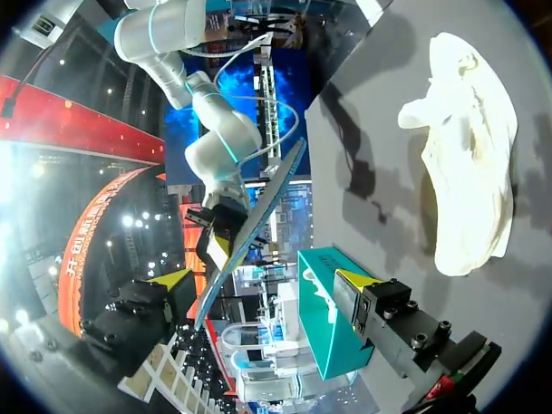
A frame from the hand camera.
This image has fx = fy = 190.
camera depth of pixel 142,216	4.42 metres
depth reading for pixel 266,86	2.24 metres
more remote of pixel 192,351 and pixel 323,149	Pixel 192,351
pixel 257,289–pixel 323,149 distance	6.25 metres
